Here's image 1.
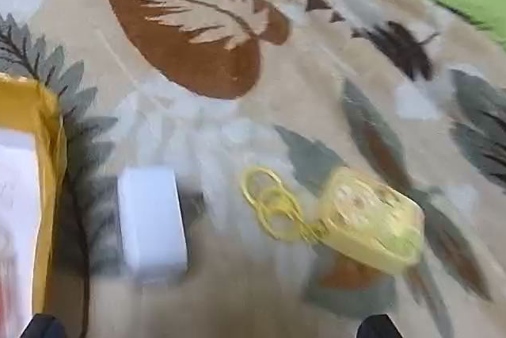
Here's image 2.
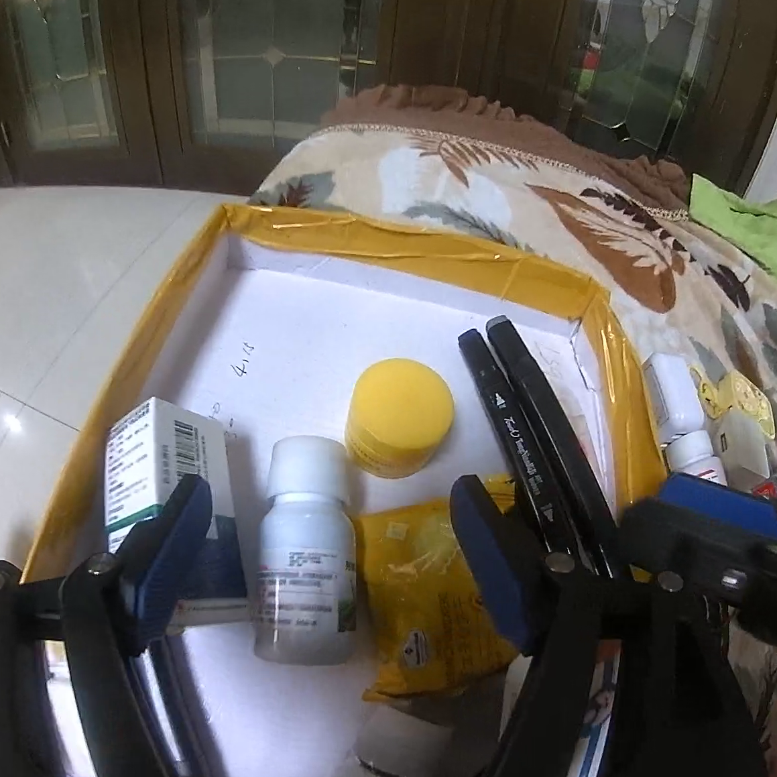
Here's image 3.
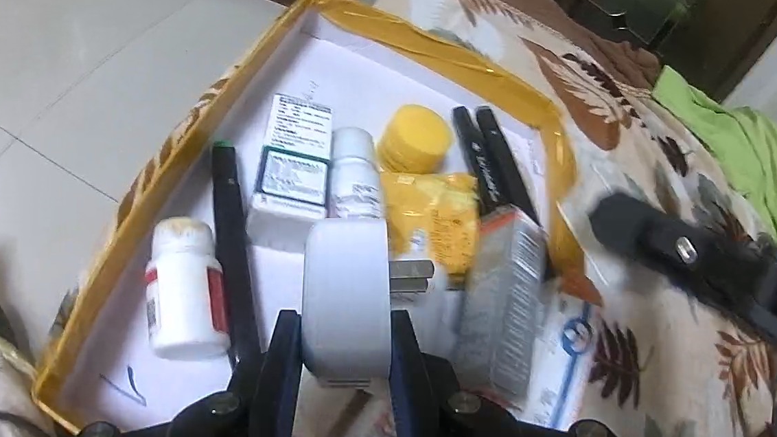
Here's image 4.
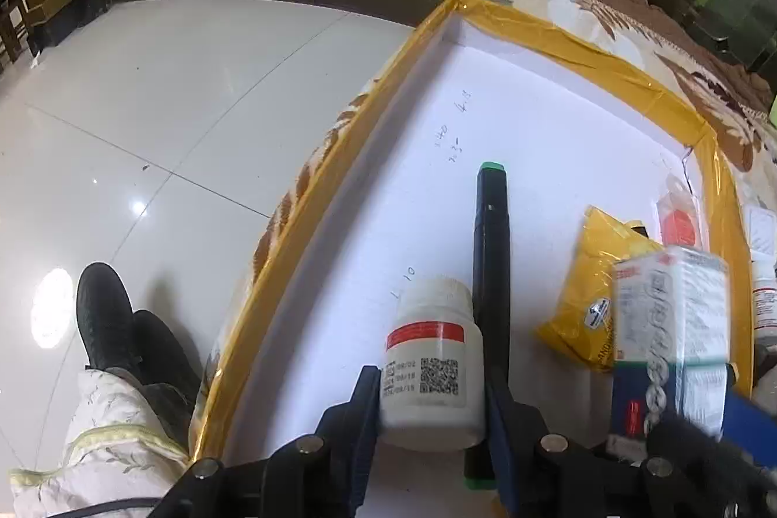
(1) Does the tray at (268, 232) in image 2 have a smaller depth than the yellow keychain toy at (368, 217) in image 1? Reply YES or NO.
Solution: YES.
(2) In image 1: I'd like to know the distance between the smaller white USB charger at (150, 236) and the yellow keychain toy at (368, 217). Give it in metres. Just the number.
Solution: 0.122
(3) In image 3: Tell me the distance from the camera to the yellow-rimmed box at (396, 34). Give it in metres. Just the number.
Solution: 0.306
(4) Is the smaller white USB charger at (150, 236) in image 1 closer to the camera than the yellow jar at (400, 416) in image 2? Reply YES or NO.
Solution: NO.
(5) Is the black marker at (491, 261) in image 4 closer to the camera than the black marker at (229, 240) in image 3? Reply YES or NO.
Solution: YES.
